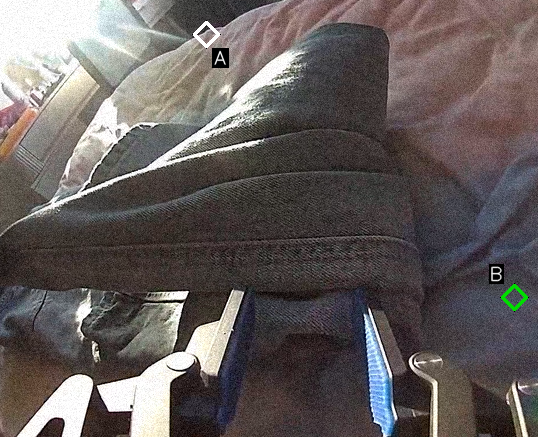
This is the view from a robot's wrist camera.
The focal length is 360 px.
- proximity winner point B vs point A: Point B.
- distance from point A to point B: 58.7 cm.
